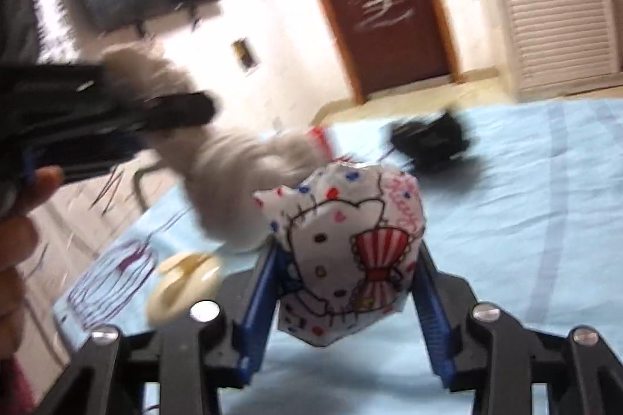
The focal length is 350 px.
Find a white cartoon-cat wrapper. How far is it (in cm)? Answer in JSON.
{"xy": [349, 231], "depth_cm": 9.6}
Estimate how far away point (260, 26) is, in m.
2.150
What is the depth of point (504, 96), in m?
2.108
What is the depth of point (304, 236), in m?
0.098
